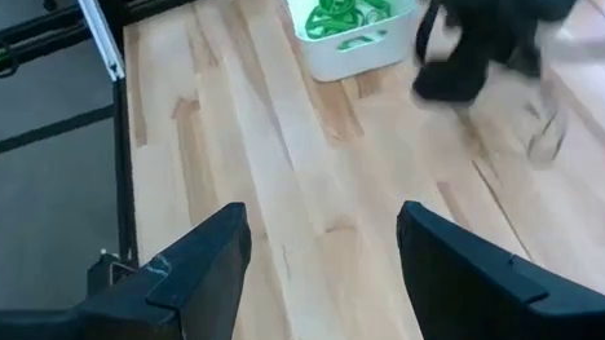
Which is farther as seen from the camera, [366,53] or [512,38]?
[366,53]

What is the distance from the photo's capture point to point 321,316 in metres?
0.388

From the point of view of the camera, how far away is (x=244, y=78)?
0.541m

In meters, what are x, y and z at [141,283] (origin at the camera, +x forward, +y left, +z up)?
(0.064, 0.025, -0.017)

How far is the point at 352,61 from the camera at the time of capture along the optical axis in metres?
0.485

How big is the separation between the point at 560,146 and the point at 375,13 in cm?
26.9

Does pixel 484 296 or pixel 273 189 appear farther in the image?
pixel 273 189

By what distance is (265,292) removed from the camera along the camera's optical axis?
0.406m

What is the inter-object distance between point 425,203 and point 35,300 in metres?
1.417

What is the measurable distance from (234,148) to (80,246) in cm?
118.6

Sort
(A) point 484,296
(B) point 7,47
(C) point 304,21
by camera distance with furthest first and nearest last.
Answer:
(B) point 7,47 > (C) point 304,21 > (A) point 484,296

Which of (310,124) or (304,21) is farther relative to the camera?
(304,21)

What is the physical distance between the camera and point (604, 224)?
1.254 ft

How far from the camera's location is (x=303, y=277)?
16.02 inches

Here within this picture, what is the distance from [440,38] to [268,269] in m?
0.343

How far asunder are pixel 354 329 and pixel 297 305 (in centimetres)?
5.5

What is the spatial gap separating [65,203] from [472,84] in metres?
1.558

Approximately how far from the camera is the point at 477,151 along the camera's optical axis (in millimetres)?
436

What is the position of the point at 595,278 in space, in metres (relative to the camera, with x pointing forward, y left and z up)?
(0.364, -0.247, -0.091)

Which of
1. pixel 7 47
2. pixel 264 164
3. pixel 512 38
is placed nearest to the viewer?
pixel 512 38

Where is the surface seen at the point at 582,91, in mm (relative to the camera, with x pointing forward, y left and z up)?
(447, -296, 84)

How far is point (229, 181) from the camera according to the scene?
471 mm

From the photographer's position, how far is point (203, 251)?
7.6 cm
